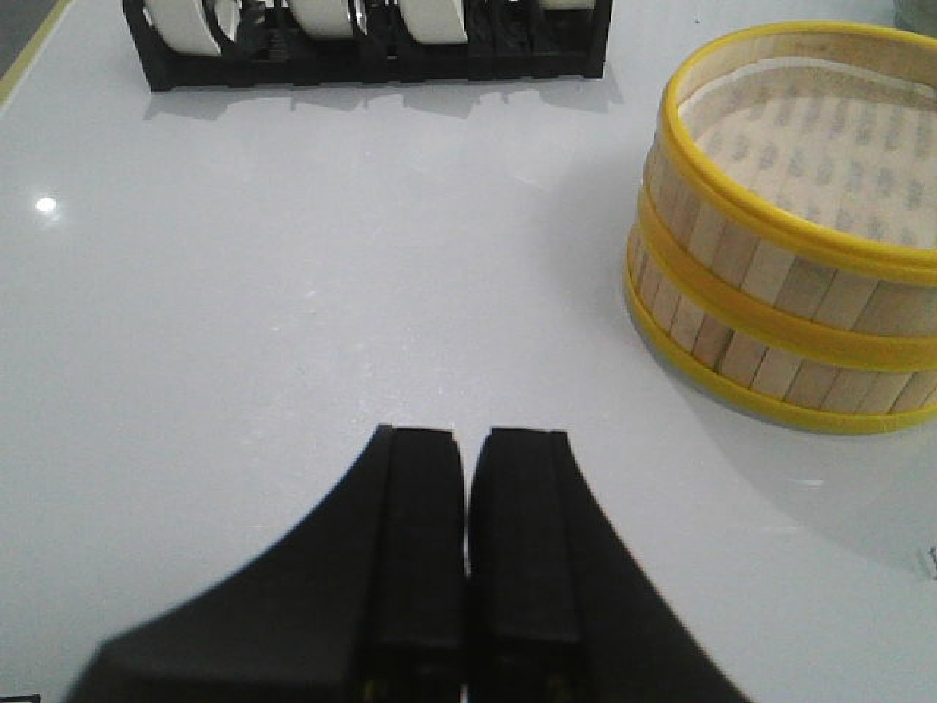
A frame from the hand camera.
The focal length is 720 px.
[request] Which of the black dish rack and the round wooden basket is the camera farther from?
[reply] black dish rack
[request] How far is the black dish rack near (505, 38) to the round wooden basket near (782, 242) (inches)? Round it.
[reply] 16
